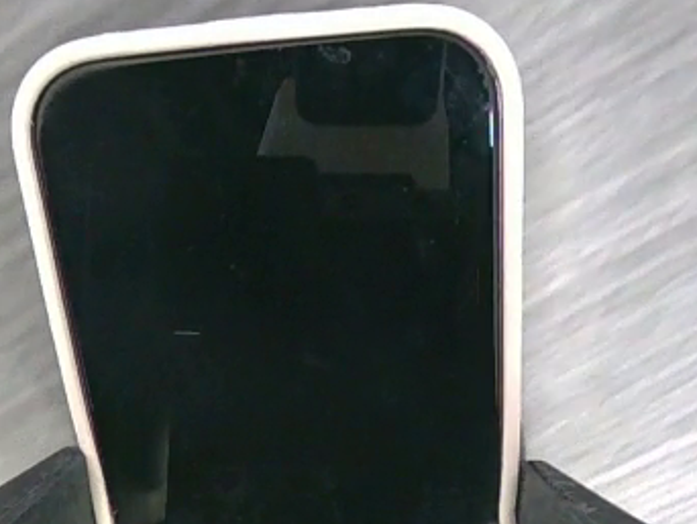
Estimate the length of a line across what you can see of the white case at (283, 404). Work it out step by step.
True span ≈ 7.7 cm
Endpoints: (72, 422), (520, 385)
Span in the image = √((520 - 72)² + (422 - 385)²) = 450 px
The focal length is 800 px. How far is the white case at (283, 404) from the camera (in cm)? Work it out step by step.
Depth = focal length × true span / span in the image = 800 × 7.7 / 450 = 13.7 cm
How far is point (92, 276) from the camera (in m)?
0.13
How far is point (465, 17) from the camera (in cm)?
11.4
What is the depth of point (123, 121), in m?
0.12
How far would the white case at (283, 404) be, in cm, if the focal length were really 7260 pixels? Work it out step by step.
Depth = focal length × true span / span in the image = 7260 × 7.7 / 450 = 124.2 cm
